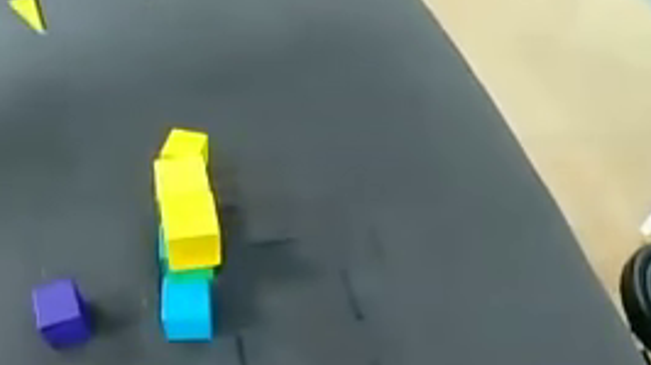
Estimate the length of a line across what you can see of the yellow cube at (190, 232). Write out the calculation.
True size ≈ 4.3 cm
Edge pixels: (185, 191), (195, 269)
Size in the image = sqrt((195 - 185)^2 + (269 - 191)^2) = 79 px
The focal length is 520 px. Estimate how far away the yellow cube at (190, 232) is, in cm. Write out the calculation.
Distance = focal length * true size / size in the image = 520 * 4.3 / 79 = 28.3 cm
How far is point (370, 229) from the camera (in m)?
0.403
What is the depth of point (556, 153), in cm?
176.5
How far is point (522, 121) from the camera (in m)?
1.847
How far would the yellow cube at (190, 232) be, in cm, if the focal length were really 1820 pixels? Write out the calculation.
Distance = focal length * true size / size in the image = 1820 * 4.3 / 79 = 99.1 cm
